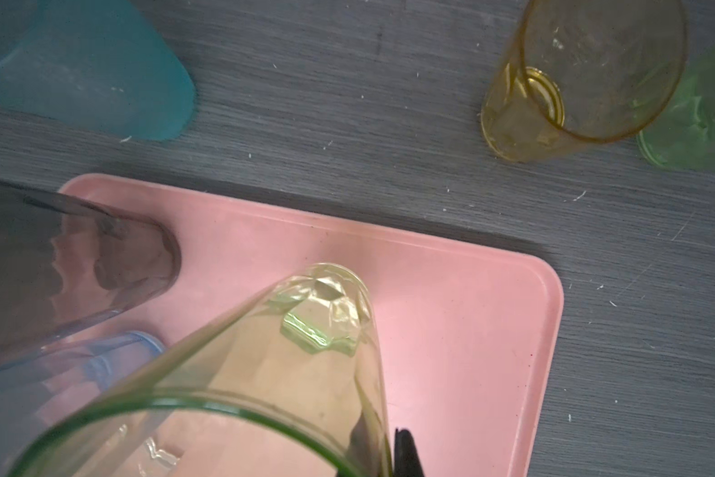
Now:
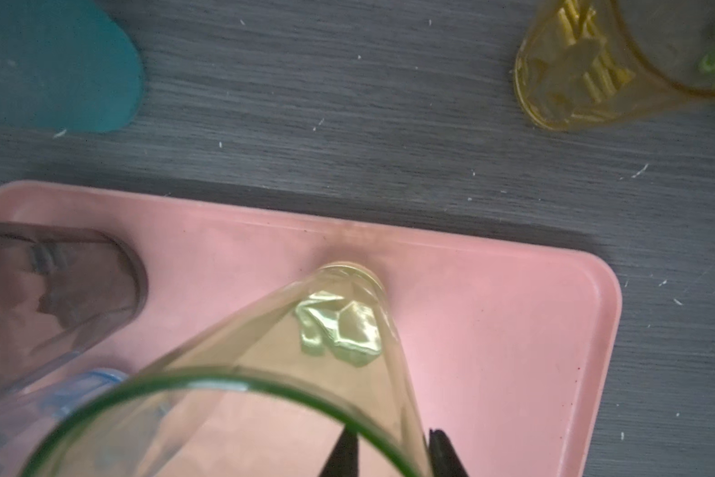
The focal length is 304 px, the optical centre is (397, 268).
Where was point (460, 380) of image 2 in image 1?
[432, 359]
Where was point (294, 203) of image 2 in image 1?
[304, 204]
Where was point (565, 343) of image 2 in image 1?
[520, 332]
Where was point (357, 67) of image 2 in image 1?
[360, 104]
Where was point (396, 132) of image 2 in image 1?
[388, 154]
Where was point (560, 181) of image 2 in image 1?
[516, 200]
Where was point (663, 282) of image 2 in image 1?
[600, 286]
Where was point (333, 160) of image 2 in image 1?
[337, 173]
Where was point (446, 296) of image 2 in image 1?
[423, 287]
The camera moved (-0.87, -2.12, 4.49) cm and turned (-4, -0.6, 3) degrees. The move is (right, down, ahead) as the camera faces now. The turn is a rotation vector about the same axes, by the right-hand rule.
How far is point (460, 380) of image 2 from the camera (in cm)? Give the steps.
In image 1: (432, 359)
Lens distortion: small, but non-square pixels can throw off triangulation
Depth by eye: about 20.8 cm
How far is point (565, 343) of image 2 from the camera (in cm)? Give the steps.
In image 1: (520, 332)
Lens distortion: small
Corrected for the turn = (520, 332) rotated by (4, 0.6, -3) degrees = (525, 304)
Parallax in x = 525 - 565 = -40 px
Pixels from centre = 525 - 397 = 128 px
Depth = (focal length * move right - pixels from centre * move ahead) / parallax = (304 * (-0.87) - 128 * 4.49) / (-40) = (-264.48 - 574.72) / (-40) = -839.2 / (-40) = 21.0 cm
